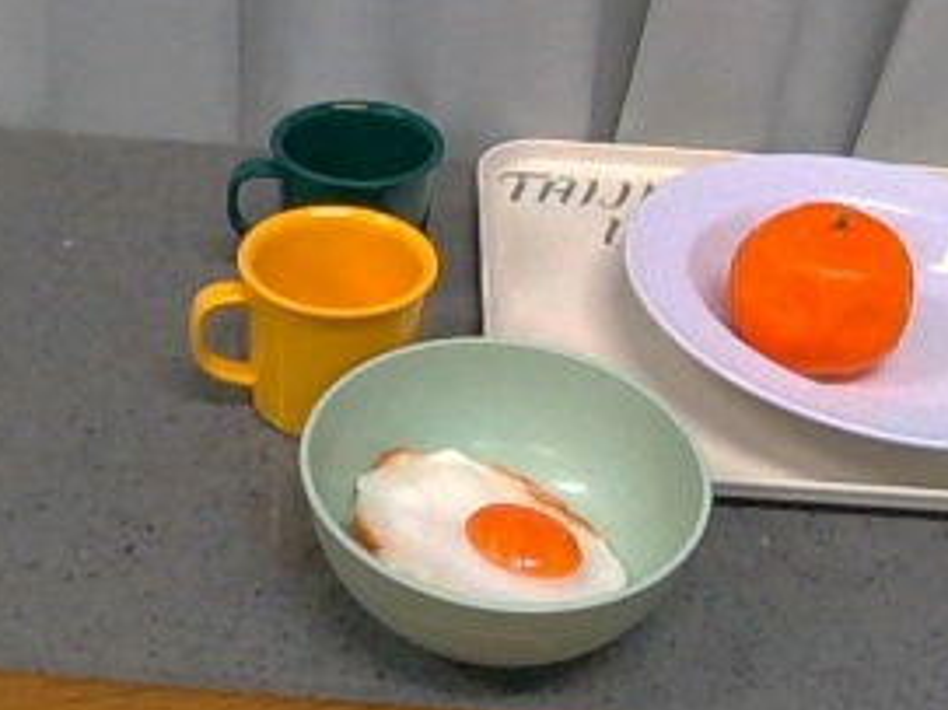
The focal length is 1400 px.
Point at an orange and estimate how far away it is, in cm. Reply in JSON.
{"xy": [823, 271], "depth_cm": 56.4}
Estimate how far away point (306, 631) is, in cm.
46.1
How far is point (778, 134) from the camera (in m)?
0.737
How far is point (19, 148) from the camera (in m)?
0.740
